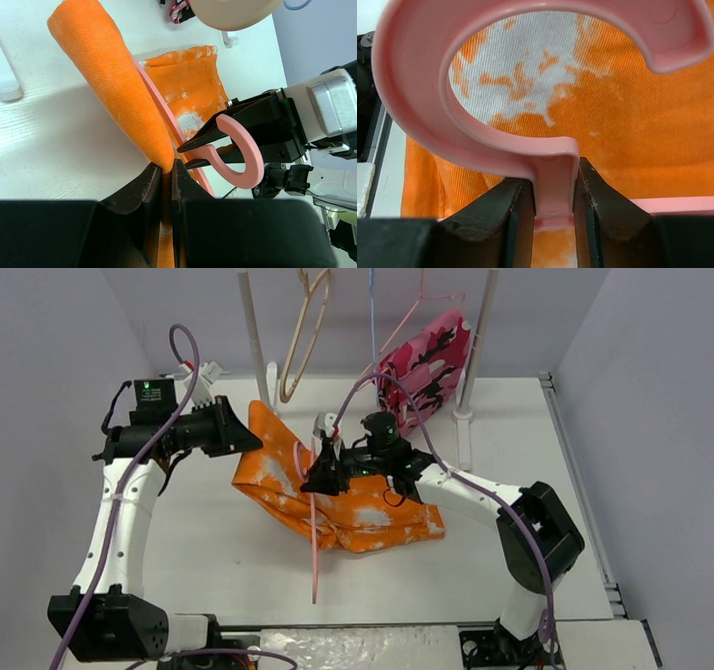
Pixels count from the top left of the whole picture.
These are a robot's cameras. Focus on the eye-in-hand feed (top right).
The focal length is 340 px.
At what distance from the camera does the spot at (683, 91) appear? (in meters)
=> 0.153
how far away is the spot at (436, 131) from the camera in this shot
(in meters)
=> 0.092
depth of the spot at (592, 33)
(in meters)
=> 0.136
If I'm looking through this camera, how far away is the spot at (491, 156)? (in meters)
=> 0.105
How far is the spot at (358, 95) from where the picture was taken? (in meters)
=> 0.418
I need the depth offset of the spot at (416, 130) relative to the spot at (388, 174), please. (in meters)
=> -0.295
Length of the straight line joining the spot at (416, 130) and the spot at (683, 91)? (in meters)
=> 0.121
